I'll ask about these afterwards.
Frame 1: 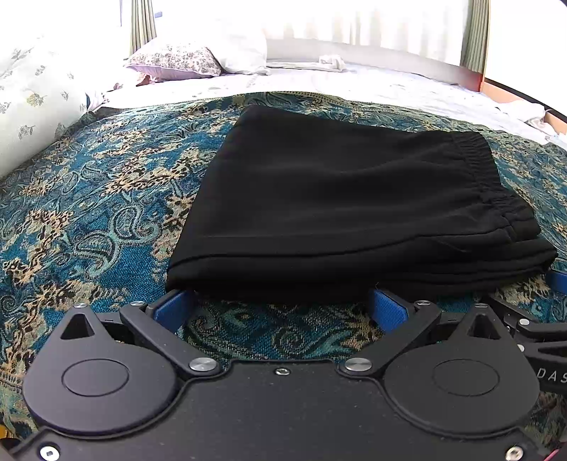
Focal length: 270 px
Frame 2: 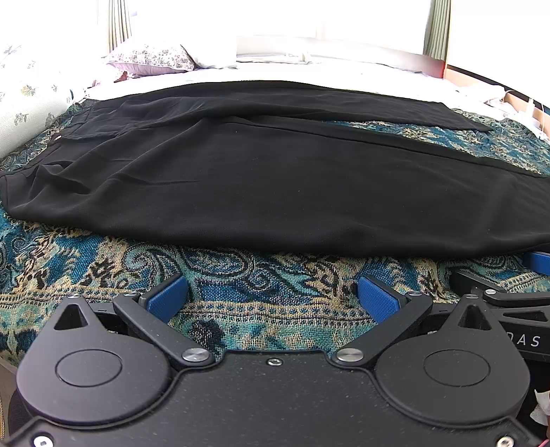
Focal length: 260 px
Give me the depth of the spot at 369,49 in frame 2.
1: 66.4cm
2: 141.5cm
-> 2: 141.5cm
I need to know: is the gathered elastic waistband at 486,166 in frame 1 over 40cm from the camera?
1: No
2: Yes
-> 1: No
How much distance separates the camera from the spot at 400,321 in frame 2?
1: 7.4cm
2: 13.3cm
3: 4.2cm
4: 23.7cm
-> 1: 7.4cm
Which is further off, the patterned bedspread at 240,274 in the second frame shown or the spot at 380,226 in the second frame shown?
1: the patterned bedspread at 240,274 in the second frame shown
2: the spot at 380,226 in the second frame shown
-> 2: the spot at 380,226 in the second frame shown
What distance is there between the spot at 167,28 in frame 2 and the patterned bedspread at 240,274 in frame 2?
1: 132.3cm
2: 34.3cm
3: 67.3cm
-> 1: 132.3cm
